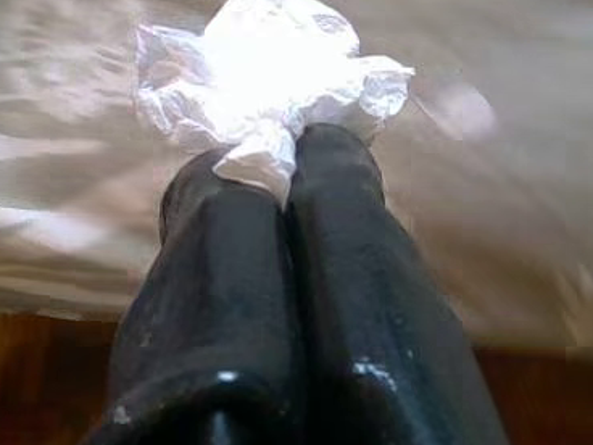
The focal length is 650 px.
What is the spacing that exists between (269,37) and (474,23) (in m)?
0.170

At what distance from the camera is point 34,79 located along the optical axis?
24.0 cm

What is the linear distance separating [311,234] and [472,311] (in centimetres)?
22.8

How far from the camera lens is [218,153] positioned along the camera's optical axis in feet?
0.274

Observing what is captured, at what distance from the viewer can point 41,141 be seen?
9.60 inches

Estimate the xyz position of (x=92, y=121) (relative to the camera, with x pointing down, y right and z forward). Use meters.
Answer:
(-0.039, -0.079, 0.245)

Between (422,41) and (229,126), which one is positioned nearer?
(229,126)

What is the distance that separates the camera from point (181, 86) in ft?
0.310

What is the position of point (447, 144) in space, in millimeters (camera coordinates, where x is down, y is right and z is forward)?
(-30, 57, 250)

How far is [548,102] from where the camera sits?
0.252 m

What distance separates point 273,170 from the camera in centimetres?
7.7

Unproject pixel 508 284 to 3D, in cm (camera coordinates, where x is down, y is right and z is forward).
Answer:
(2.6, 8.7, 27.5)

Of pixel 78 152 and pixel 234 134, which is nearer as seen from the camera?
pixel 234 134

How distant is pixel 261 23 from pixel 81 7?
6.45 inches

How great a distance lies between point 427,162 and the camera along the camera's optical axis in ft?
0.821

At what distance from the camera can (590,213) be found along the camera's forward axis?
26.4 centimetres

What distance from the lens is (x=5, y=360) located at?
71.8cm

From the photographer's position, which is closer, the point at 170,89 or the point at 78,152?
the point at 170,89

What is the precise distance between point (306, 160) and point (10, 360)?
28.93 inches

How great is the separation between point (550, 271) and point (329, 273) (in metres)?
0.237
